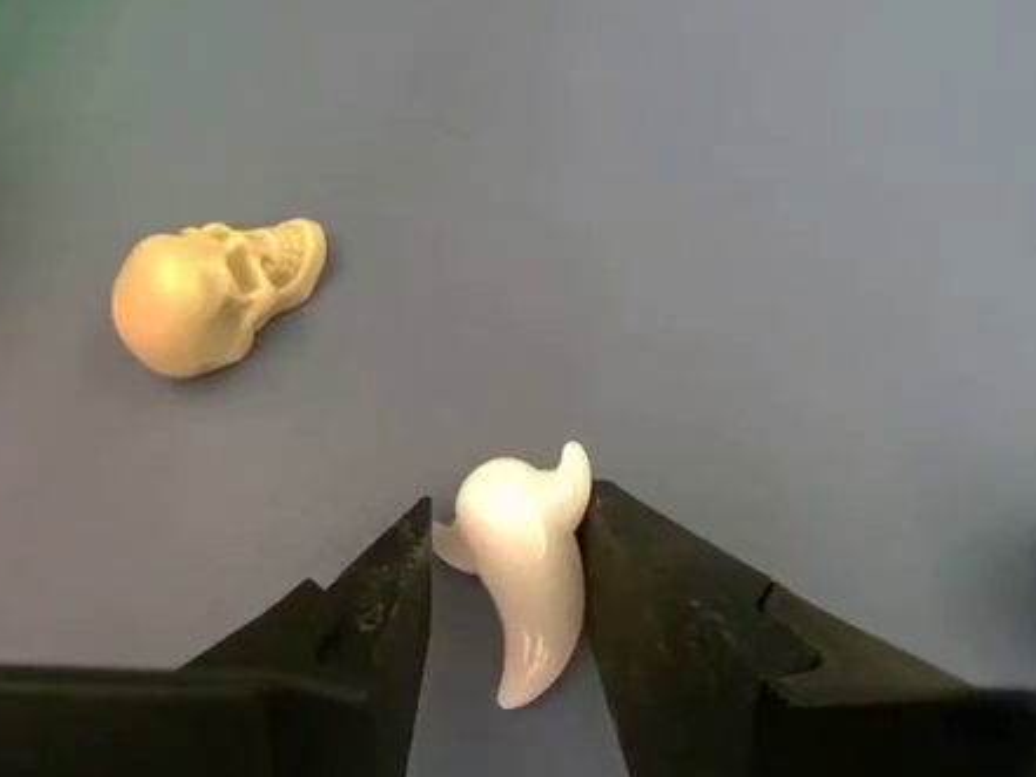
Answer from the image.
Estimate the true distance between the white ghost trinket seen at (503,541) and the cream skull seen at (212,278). 5.7cm
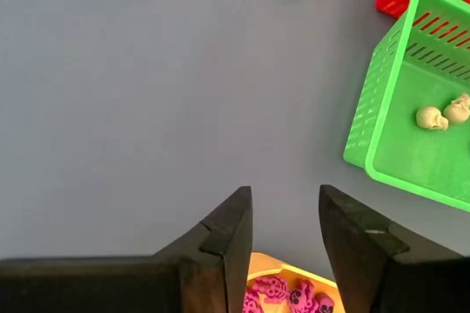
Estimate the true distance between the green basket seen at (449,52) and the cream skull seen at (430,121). 4.8cm
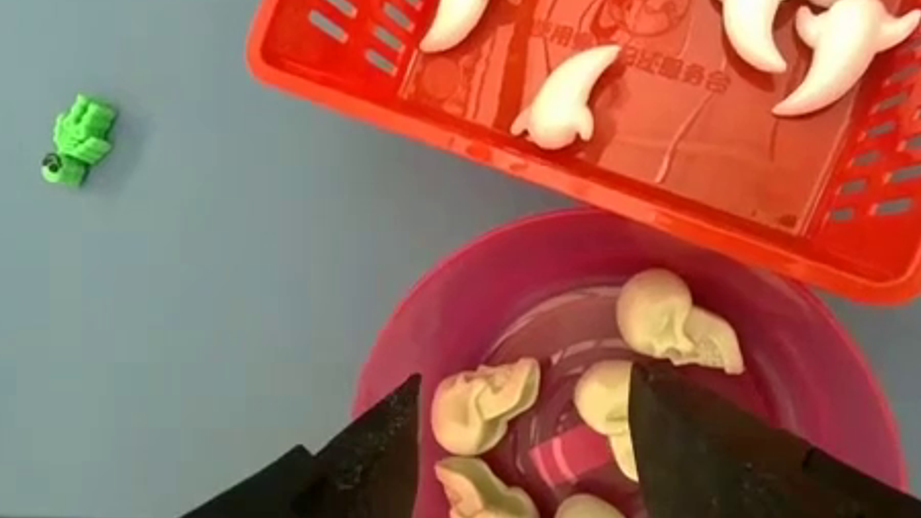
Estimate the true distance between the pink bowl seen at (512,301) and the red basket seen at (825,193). 8.7cm
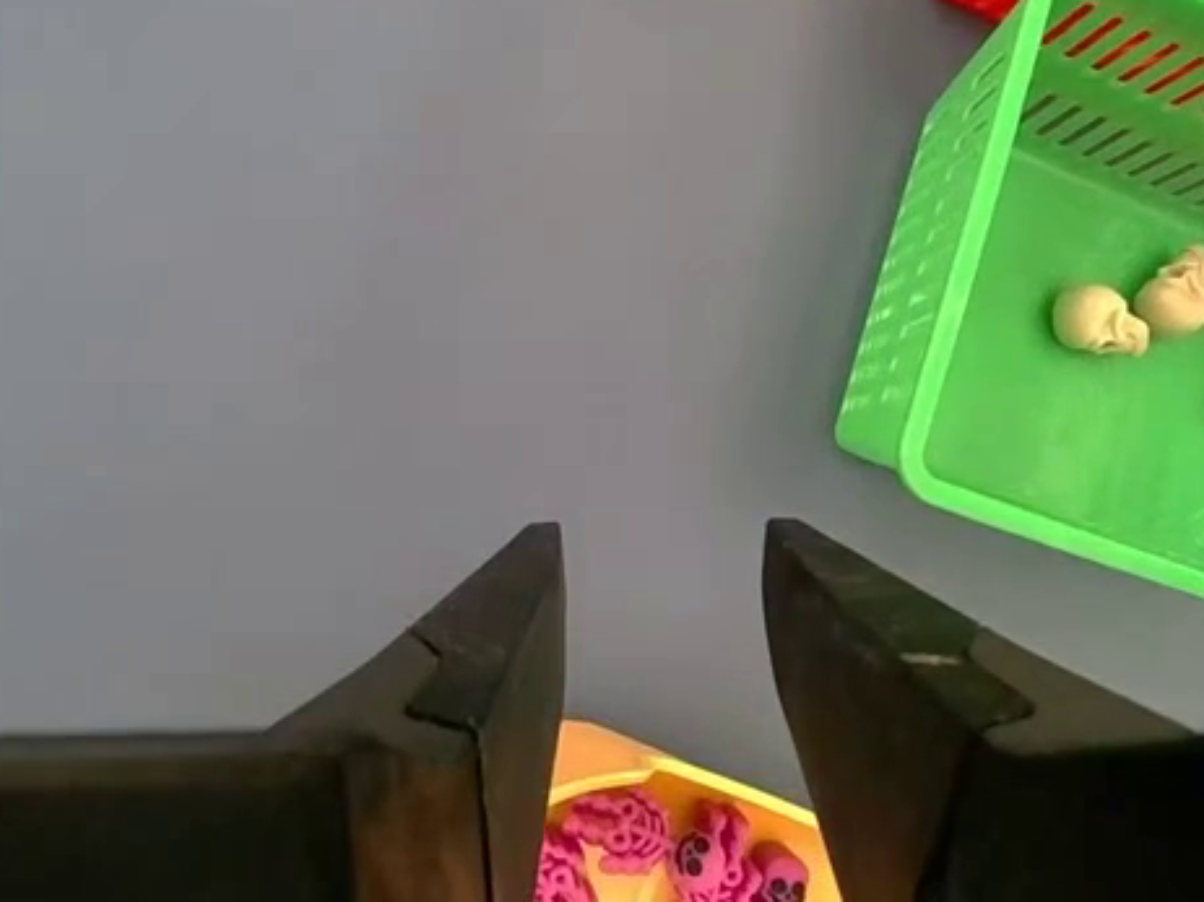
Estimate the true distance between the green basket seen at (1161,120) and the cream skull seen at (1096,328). 4.8cm
